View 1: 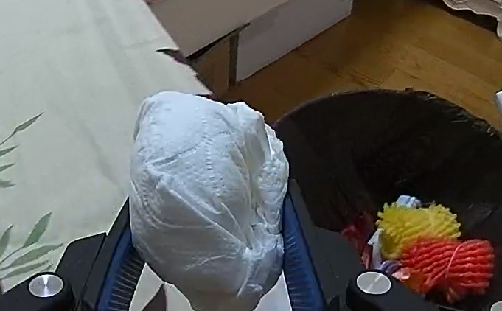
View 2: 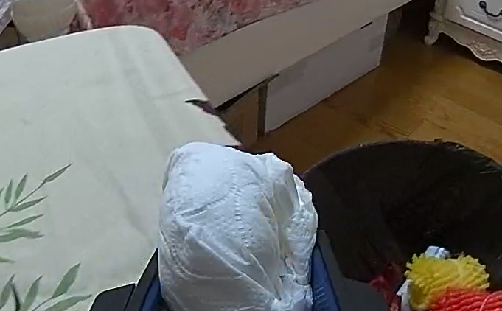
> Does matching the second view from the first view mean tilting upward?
yes
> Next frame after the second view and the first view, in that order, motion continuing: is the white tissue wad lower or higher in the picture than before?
higher
